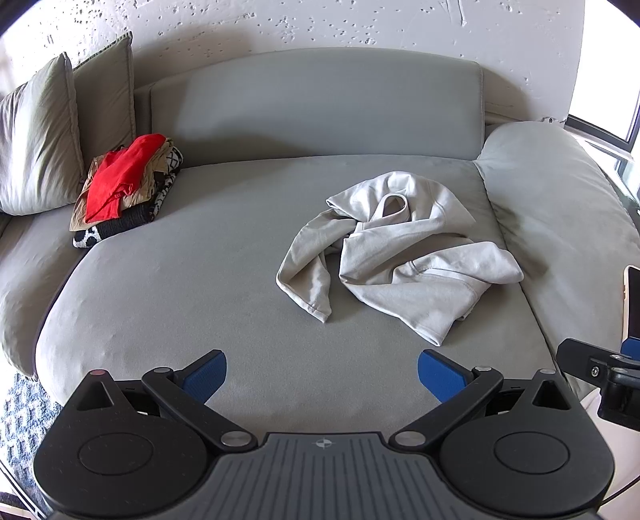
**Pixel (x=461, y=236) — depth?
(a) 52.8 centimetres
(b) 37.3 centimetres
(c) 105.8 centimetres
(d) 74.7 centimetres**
(b)

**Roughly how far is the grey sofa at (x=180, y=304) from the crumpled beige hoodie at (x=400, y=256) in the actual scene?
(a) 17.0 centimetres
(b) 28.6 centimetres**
(b)

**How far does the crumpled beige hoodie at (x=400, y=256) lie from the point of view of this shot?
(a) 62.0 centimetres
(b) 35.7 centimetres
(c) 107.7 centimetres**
(b)

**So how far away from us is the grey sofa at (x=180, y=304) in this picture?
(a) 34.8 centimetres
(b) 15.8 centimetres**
(a)

